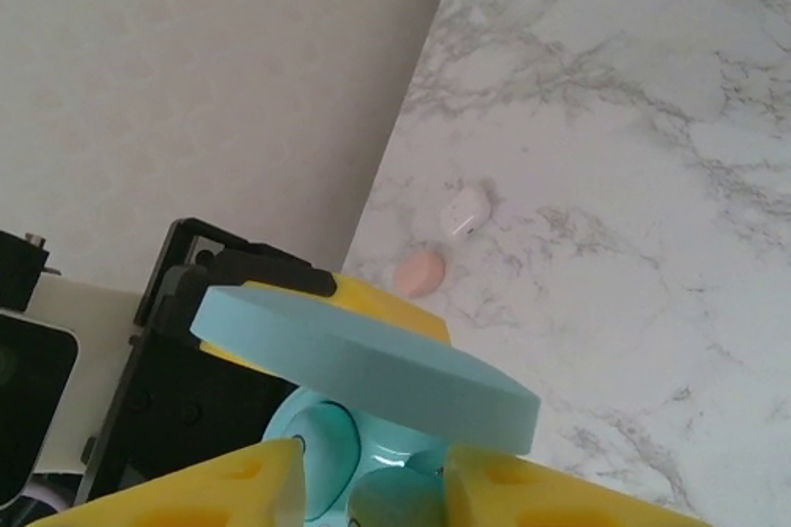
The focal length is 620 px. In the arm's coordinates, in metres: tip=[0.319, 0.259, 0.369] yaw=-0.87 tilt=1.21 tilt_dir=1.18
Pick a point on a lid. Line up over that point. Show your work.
Lid: pixel (364, 359)
Going straight down, the gripper lands at: (390, 461)
Offset right in the picture ~ 0.019 m (measured in the arm's xy plane; from this camera angle, the point appears left of the landing spot)
Offset up in the picture ~ 0.007 m
Picture right, in the arm's axes = (cos(yaw), sin(yaw)) = (cos(-0.87), sin(-0.87)) = (0.645, -0.764)
Picture up, in the arm's axes = (-sin(yaw), cos(yaw)) = (0.764, 0.645)
Move = offset right * picture right + offset up * picture up = 0.019 * (0.645, -0.764) + 0.007 * (0.764, 0.645) = (0.018, -0.010) m
Goal = tip + move = (0.319, 0.259) + (0.018, -0.010) = (0.337, 0.249) m
Length of the move = sqrt(0.018**2 + (-0.010)**2) = 0.021 m
Lined up before moving (within 0.02 m)? 0.021 >= 0.02, so no
